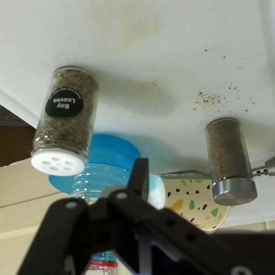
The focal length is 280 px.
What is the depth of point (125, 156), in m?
0.330
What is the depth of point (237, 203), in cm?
29.8
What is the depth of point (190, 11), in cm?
20.7
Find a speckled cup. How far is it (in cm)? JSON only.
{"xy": [191, 199], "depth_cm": 36.3}
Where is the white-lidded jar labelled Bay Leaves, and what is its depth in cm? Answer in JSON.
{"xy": [67, 114], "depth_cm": 21.6}
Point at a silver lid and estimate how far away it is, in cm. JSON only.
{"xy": [235, 191], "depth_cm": 27.5}
